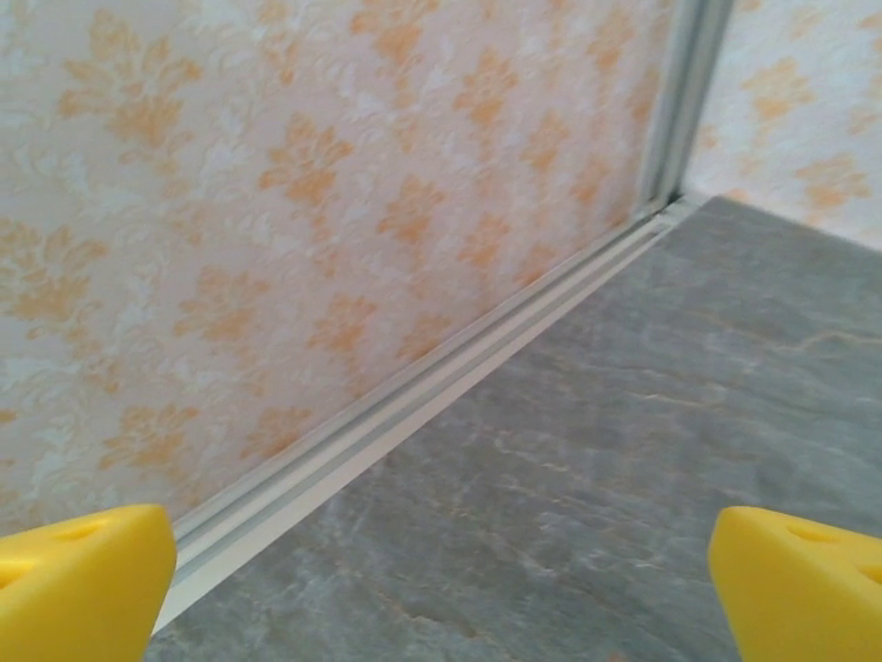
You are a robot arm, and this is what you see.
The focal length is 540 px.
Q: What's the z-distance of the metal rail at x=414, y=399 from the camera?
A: 397 millimeters
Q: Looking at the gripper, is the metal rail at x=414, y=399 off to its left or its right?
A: left
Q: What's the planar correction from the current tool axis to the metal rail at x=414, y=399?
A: left by 20 millimeters; down by 145 millimeters
